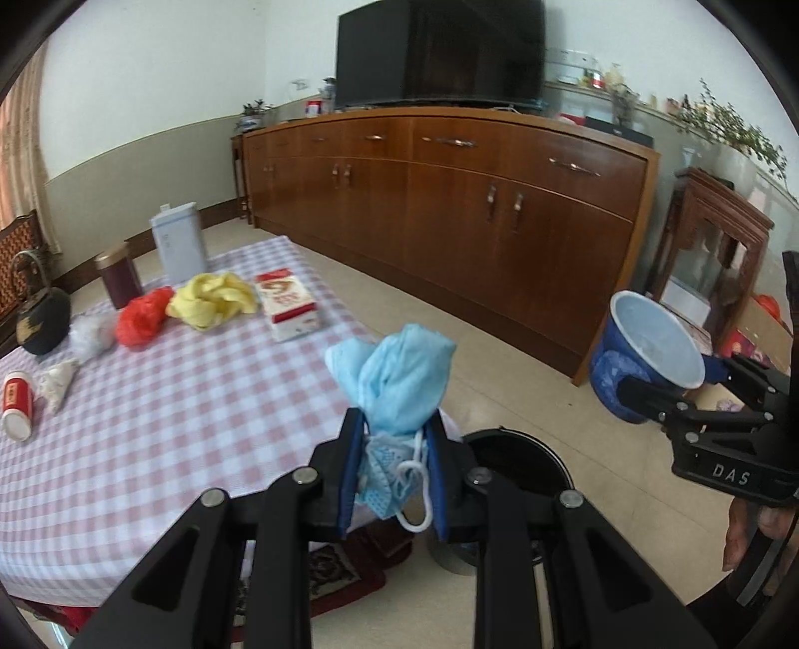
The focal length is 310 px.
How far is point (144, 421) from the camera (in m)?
0.214
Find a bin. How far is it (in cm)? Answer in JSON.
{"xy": [520, 460], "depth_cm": 48.2}
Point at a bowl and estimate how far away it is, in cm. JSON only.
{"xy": [649, 350], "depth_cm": 16.8}
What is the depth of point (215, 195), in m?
2.131
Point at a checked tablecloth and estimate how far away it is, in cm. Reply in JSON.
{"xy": [175, 400], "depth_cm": 23.9}
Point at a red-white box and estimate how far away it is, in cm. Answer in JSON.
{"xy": [287, 302], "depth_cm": 30.4}
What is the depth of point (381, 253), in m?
1.277
